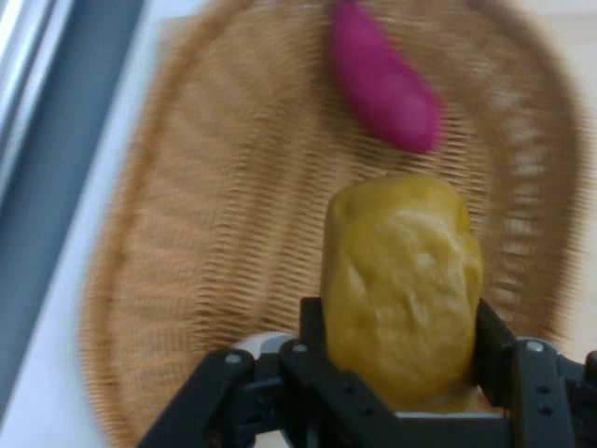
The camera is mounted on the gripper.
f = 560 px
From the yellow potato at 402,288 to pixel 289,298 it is 24.1 centimeters.
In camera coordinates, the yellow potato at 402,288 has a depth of 14.7 centimeters.
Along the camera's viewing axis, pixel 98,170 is 43.0 centimeters out.
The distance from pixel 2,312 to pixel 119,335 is 11.6 centimeters.
